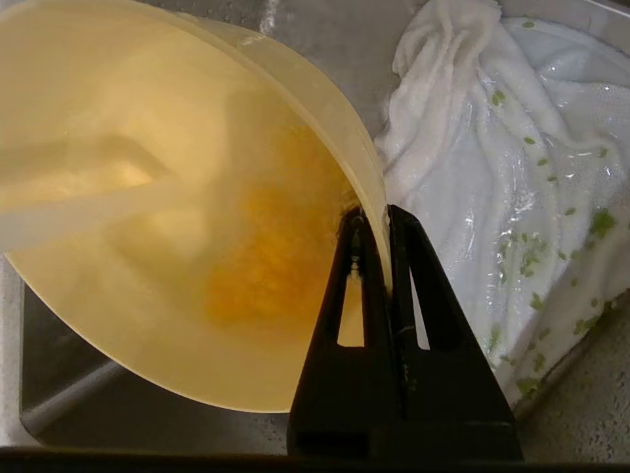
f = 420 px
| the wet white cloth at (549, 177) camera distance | 0.308 m. |
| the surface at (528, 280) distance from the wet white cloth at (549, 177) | 0.086 m. |
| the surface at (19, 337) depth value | 0.336 m. |
